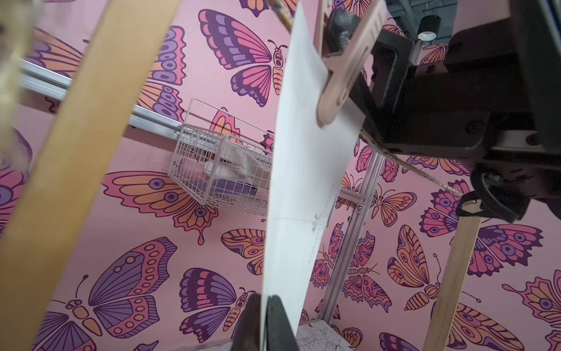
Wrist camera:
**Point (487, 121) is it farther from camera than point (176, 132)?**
no

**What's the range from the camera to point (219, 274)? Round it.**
about 55 centimeters

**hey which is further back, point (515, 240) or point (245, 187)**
point (515, 240)

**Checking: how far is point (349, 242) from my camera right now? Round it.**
about 87 centimeters

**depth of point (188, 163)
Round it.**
about 38 centimeters

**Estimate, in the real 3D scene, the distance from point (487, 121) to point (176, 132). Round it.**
about 38 centimeters

